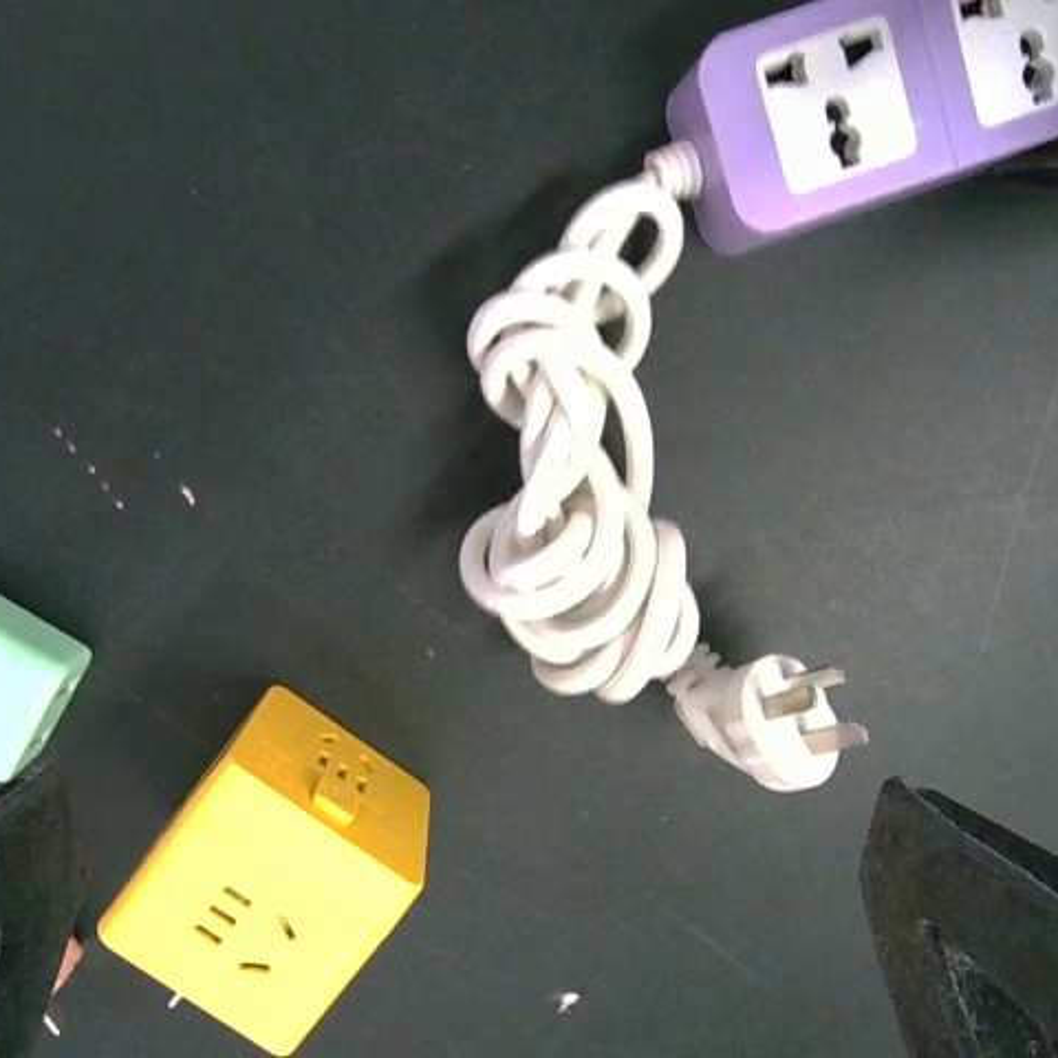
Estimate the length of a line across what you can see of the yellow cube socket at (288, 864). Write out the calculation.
True span ≈ 7.9 cm
Edge pixels: (191, 1001), (371, 750)
Span in the image = √((371 - 191)² + (1001 - 750)²) = 309 px
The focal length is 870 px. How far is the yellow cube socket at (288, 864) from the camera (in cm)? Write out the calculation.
Depth = focal length · true span / span in the image = 870 · 7.9 / 309 = 22.2 cm
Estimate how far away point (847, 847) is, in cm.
27.2
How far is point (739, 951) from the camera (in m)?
0.277
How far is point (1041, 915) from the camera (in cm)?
6.7
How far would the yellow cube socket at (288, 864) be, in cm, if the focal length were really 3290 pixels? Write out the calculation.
Depth = focal length · true span / span in the image = 3290 · 7.9 / 309 = 84.1 cm
